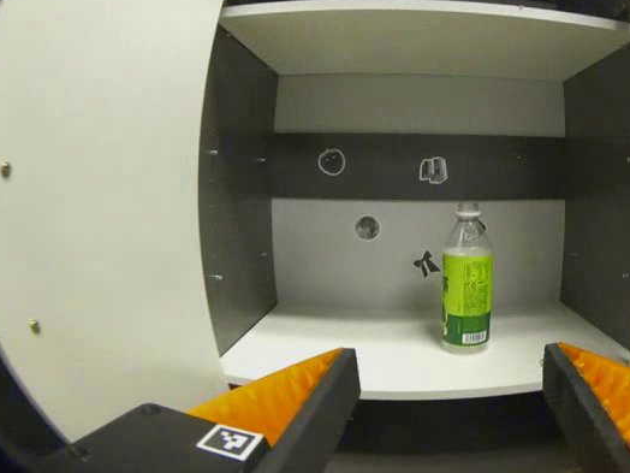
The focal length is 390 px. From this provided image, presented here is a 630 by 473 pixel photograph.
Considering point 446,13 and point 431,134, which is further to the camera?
point 431,134

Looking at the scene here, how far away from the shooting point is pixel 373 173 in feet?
1.939

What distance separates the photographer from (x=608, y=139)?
1.202ft

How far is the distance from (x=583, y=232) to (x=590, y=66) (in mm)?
287

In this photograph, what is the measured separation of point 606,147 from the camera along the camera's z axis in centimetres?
37.5

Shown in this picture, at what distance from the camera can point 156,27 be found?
254 millimetres

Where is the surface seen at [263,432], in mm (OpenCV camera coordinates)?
(-22, 70, 109)

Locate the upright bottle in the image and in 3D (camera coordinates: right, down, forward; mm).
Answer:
(467,283), at (174, 67, 426)

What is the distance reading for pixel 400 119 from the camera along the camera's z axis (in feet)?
1.859

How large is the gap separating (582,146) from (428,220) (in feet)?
0.904

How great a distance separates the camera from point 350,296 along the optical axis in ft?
2.107

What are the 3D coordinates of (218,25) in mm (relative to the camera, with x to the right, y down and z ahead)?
(-134, -259, 378)

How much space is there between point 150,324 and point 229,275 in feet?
0.646

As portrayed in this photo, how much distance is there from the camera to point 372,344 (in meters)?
0.499

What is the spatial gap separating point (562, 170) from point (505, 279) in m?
0.231

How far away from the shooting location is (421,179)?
57.5 centimetres

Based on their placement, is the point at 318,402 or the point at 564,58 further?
the point at 564,58
